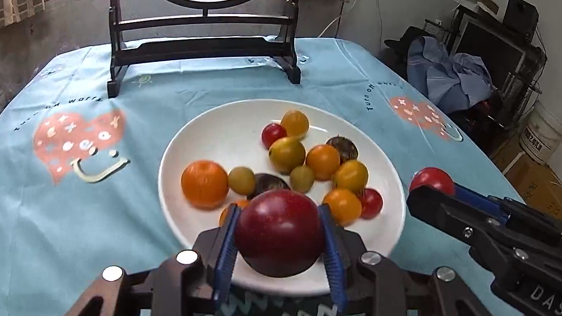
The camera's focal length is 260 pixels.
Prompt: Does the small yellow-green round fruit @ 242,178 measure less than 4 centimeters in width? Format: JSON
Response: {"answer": true}

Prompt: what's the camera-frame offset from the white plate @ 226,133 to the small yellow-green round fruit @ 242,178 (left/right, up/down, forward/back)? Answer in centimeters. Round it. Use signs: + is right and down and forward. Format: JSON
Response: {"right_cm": 3, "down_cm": 4, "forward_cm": -9}

